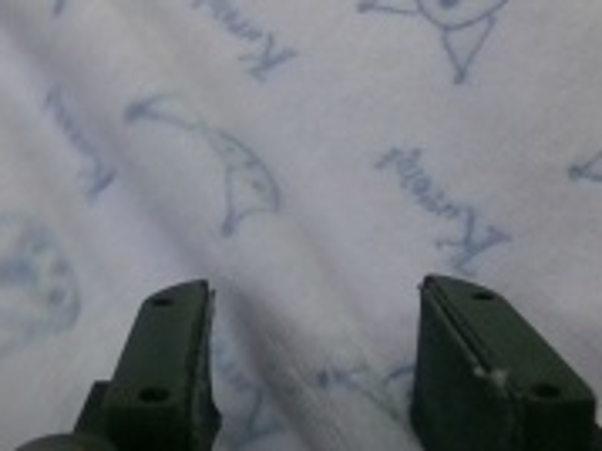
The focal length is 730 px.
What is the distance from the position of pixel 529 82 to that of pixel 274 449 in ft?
0.237

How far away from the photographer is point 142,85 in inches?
5.35

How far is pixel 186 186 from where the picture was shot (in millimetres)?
120

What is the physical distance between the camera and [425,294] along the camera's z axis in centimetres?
9.3

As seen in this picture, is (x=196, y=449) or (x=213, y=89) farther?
(x=213, y=89)

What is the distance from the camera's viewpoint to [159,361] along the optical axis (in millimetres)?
77

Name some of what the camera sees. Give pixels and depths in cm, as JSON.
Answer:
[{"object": "towel", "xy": [314, 449], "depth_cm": 9.6}]

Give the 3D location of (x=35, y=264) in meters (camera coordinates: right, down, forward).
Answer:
(-0.044, 0.006, 0.117)

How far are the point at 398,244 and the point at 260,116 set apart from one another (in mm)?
39

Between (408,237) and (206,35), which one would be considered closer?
(408,237)

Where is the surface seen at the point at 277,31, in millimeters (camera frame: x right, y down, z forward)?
(-5, -37, 147)

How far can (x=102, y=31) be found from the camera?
0.148m

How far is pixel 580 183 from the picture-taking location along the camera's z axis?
11.1 cm

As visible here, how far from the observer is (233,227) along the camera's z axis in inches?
4.42

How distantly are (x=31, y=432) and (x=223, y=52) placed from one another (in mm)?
83

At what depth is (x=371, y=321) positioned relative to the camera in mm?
103

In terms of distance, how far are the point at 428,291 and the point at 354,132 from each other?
0.141ft

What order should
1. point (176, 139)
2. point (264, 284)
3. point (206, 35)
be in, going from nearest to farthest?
1. point (264, 284)
2. point (176, 139)
3. point (206, 35)
